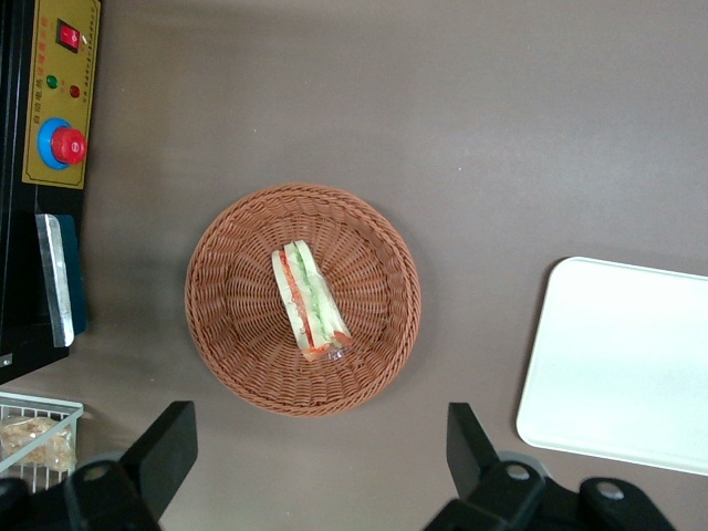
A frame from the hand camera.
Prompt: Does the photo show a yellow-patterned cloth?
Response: no

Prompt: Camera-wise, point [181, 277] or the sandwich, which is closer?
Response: the sandwich

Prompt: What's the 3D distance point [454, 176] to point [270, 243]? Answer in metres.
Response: approx. 0.250 m

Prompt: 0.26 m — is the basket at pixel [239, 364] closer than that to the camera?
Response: no

